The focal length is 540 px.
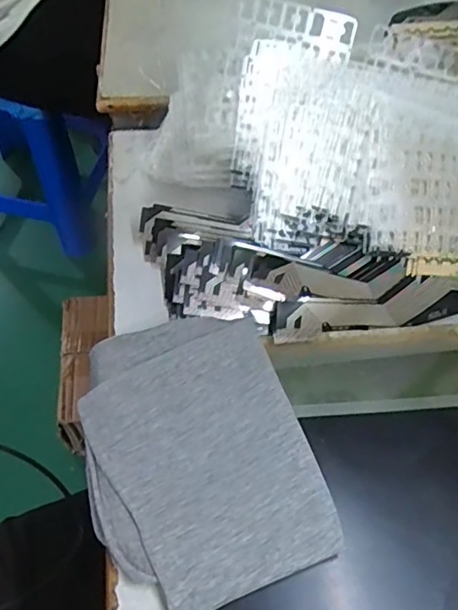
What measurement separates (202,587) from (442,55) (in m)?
0.342

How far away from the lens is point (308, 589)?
257 mm

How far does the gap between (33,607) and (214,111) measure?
0.398m

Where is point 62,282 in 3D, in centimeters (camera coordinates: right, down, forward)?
(-41.3, -5.4, 134.5)

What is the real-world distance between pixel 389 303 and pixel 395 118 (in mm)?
113

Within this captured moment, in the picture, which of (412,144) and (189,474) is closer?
(189,474)

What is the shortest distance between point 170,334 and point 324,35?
0.688ft

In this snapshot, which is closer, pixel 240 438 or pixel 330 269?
pixel 240 438

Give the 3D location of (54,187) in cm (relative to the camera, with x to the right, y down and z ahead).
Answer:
(-42.5, -28.5, 134.2)

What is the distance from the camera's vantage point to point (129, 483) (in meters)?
0.278

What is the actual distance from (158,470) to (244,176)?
0.193 meters

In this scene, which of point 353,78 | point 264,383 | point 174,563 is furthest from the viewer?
point 353,78

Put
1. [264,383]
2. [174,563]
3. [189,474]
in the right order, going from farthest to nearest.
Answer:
[264,383] → [189,474] → [174,563]

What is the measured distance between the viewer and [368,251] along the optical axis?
1.121ft

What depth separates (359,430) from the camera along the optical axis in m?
0.308

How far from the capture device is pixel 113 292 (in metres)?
0.358

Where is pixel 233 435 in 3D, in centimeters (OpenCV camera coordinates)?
(0.2, 7.2, 29.7)

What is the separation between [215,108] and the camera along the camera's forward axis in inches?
13.94

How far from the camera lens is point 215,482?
279 mm

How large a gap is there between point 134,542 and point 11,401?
1131 millimetres

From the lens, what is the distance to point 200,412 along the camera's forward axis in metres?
0.305

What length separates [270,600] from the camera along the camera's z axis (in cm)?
25.3
